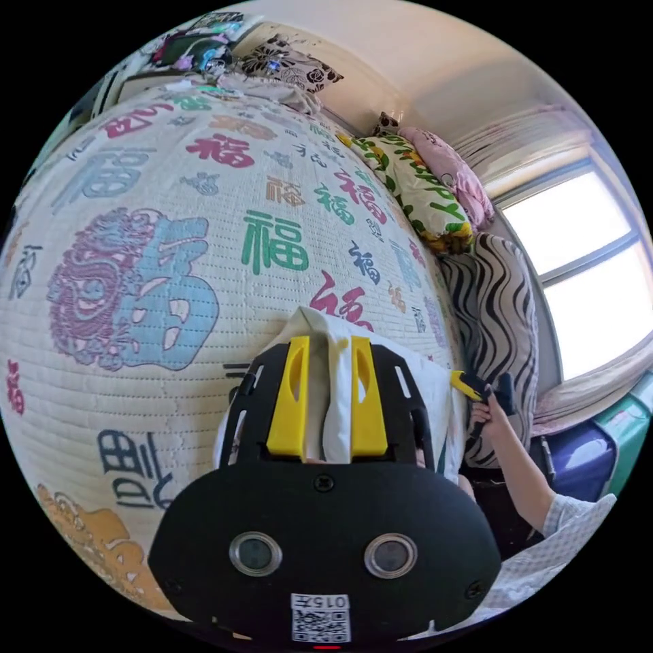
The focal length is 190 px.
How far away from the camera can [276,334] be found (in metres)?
0.240

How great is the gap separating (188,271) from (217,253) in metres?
0.048

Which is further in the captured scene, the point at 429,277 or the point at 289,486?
the point at 429,277

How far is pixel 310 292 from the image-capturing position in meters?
0.297

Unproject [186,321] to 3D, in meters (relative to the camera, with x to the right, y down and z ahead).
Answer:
(-0.155, -0.013, 0.170)

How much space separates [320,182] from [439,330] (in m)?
0.653

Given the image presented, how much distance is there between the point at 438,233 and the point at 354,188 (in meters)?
0.620

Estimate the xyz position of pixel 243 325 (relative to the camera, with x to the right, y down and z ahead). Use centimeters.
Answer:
(-10.4, -0.9, 21.5)

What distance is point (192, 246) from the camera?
0.193 metres

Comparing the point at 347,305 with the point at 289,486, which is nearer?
the point at 289,486

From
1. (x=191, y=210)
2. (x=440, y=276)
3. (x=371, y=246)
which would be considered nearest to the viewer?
(x=191, y=210)

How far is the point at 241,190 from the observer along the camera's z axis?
0.874ft

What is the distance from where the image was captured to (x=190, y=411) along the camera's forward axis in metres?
0.150

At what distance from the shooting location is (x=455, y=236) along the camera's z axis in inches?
37.62

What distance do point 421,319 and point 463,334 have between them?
71.8 centimetres

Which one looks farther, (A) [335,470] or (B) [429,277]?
(B) [429,277]

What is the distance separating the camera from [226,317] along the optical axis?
203 mm

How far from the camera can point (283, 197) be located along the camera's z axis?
12.82 inches

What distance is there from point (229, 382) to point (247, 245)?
0.192 meters

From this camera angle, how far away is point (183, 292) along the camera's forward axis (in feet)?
0.572

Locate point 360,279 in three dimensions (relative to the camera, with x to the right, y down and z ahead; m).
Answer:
(0.063, -0.113, 0.391)

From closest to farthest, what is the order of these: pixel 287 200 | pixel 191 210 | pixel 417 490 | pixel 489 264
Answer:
pixel 417 490 < pixel 191 210 < pixel 287 200 < pixel 489 264
